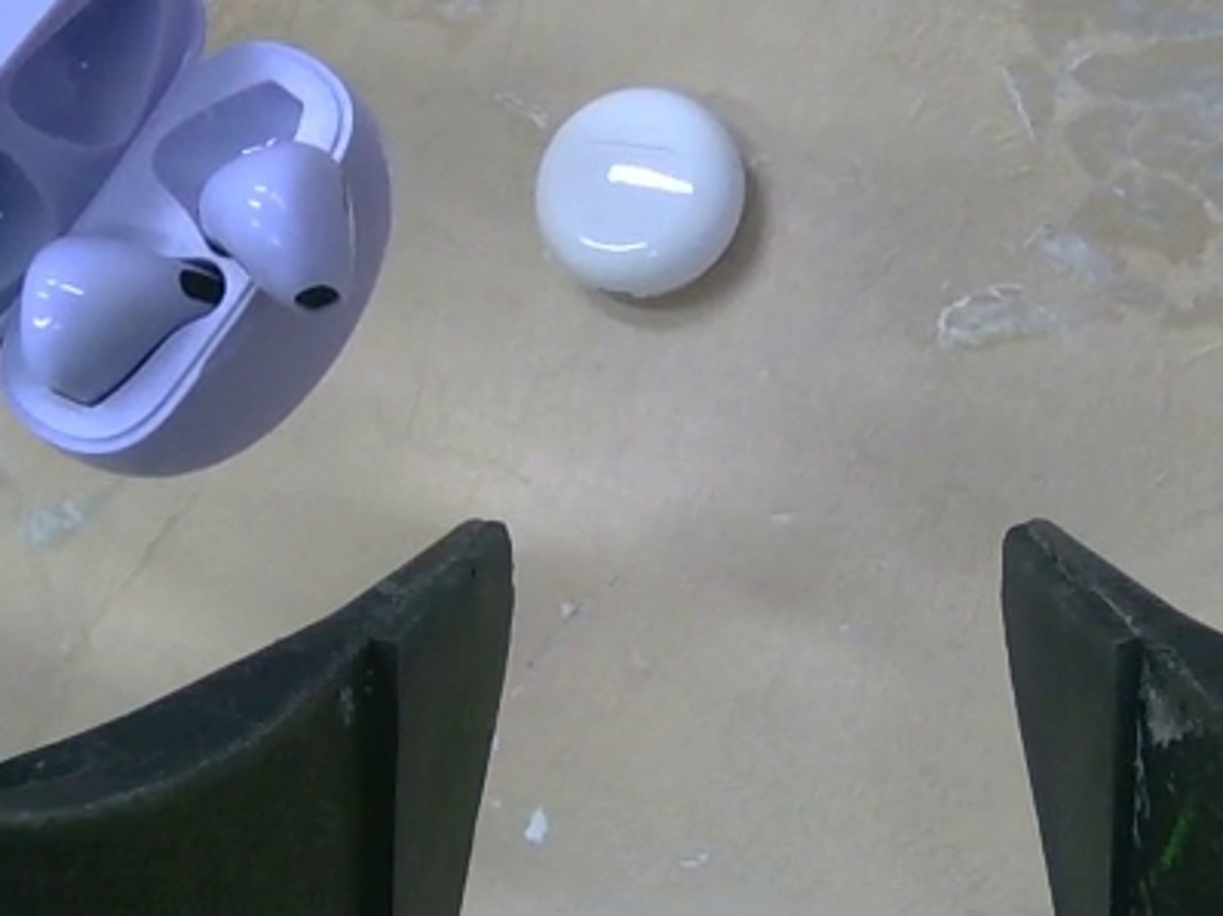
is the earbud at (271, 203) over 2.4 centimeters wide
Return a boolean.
False
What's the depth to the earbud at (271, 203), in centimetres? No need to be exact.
11 centimeters.
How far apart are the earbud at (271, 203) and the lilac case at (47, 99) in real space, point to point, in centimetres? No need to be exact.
3 centimeters.
